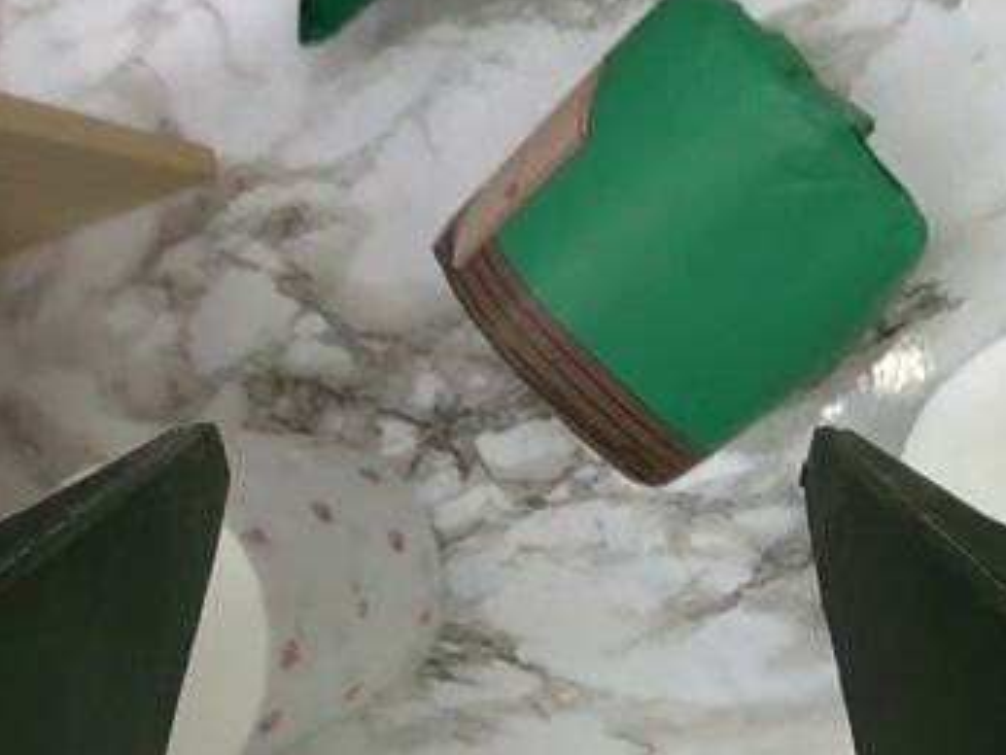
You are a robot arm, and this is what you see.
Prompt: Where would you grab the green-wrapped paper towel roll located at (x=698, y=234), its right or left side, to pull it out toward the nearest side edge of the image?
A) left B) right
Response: B)

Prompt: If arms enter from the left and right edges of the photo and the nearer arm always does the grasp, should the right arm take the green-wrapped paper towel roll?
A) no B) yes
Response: B)

